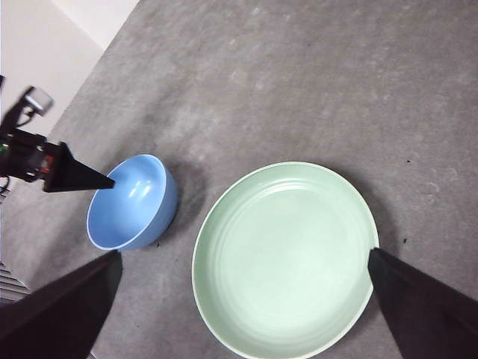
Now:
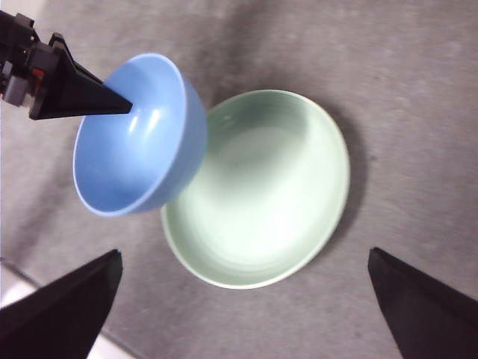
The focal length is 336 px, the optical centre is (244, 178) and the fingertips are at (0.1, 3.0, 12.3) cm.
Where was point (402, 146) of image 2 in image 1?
[433, 231]
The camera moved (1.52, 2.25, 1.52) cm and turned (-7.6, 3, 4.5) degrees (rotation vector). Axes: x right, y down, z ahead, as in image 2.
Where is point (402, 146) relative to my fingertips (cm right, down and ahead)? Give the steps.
In image 1: (433, 231)
Lens distortion: small
Corrected for the turn = (433, 231) rotated by (7.6, -3, -4.5) degrees = (411, 171)
Parallax in y = 171 - 146 = 25 px
Pixels from centre = 171 - 178 = -7 px
Depth = (focal length × move down - pixels from centre × move ahead) / parallax = (336 × 2.25 - (-7) × 1.52) / 25 = (756 - (-10.64)) / 25 = 766.64 / 25 = 30.7 cm
Right of the camera = (x - centre x) × depth / focal length = (402 - 244) × 30.7 / 336 = 14.4 cm
Down from the camera = (y - centre y) × depth / focal length = (146 - 178) × 30.7 / 336 = -2.9 cm
Offset = (right, down, depth) - fingertips = (14.4, -2.9, 30.7) - (0.1, 3.0, 12.3) = (14.3, -5.9, 18.4) cm
If I closed now, would that point be between the fingertips? no
